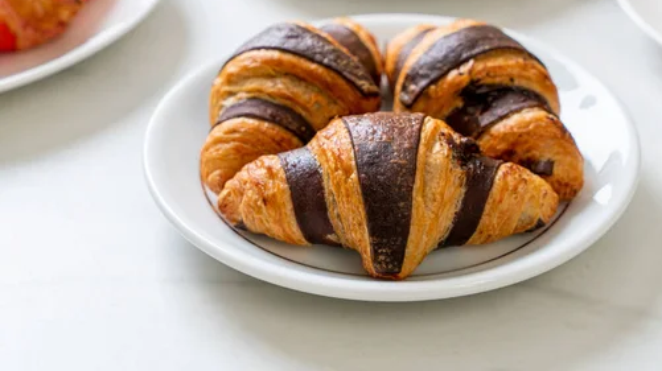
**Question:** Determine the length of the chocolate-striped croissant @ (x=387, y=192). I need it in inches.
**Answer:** 5.4 inches

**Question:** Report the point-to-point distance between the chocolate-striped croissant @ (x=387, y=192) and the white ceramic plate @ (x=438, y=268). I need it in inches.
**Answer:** 1.8 inches

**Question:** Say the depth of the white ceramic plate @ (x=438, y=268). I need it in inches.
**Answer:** 25.3 inches

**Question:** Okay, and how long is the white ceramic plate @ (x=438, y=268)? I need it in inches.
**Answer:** 8.0 inches

